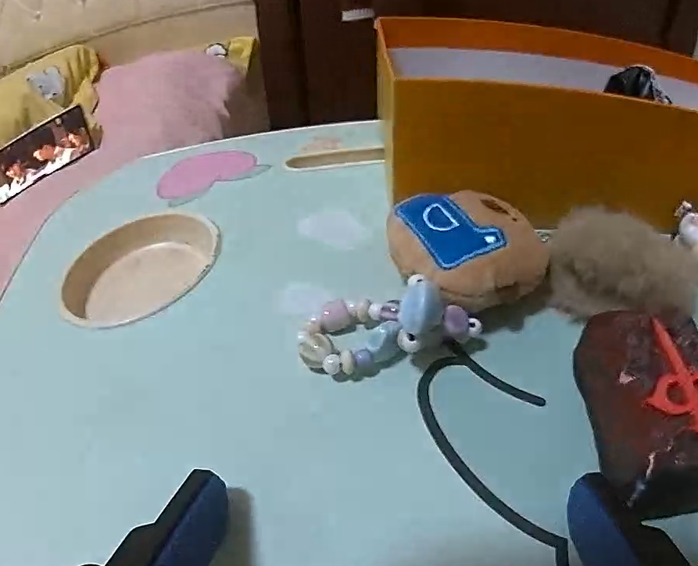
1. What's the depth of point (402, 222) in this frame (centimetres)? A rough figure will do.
16cm
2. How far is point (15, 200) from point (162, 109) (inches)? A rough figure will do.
9in
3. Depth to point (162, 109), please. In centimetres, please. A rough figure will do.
57cm
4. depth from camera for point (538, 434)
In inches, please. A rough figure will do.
5in
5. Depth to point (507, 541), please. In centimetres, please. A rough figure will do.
10cm
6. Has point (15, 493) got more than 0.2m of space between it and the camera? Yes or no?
No
